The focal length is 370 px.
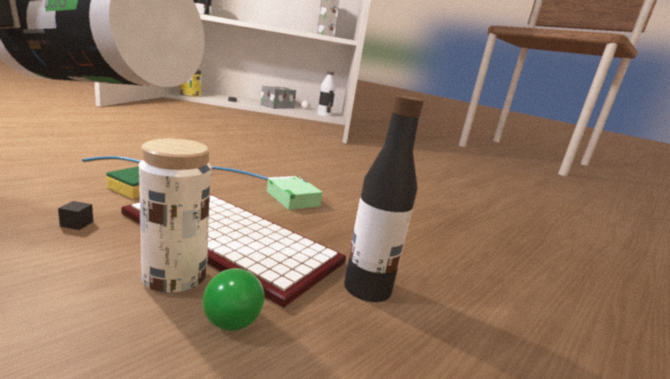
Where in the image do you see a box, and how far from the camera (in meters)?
[294, 192], 0.644 meters

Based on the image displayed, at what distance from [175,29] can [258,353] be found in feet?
0.882

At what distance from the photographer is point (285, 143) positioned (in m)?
1.091

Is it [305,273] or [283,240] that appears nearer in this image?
[305,273]

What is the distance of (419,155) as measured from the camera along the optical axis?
3.988ft

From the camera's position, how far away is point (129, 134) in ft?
3.021

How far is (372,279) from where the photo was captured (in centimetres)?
41.9

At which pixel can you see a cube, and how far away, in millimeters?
(75,215), 469 millimeters

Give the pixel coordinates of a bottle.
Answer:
[385, 208]

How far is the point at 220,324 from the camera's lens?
1.084 feet

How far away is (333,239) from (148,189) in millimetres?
286

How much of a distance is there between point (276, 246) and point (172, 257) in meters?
0.142

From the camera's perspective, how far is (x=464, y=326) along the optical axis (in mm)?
414

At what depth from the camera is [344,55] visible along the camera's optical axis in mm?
1696

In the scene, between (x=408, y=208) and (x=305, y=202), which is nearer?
(x=408, y=208)

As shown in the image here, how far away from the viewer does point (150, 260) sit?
1.214ft

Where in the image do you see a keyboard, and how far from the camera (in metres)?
[262, 251], 0.464 metres

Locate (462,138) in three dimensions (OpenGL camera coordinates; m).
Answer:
(0.520, 0.208, -1.505)

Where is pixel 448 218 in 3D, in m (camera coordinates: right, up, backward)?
(0.222, -0.056, -0.722)

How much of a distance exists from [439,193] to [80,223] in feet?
2.266

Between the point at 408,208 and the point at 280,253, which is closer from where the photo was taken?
the point at 408,208
